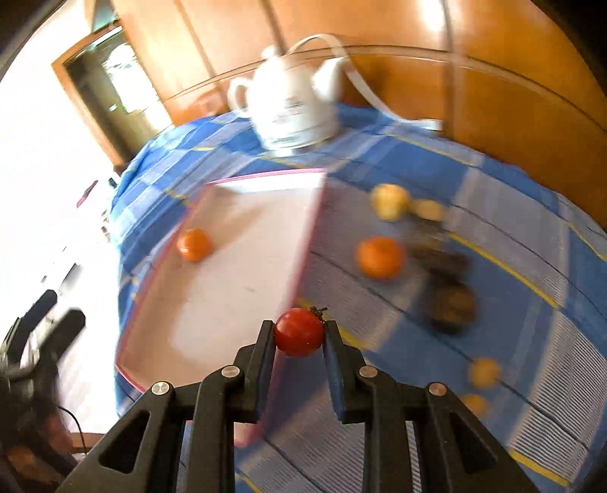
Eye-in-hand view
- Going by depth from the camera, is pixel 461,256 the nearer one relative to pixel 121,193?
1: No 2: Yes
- 2
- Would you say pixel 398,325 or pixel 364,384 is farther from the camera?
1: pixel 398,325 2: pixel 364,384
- 1
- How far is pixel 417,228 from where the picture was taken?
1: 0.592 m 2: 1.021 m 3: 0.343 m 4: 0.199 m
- 4
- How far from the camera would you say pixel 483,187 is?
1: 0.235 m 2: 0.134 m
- 1
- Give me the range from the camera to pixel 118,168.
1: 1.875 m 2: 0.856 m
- 1
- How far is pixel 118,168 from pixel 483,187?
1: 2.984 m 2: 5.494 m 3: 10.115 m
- 1
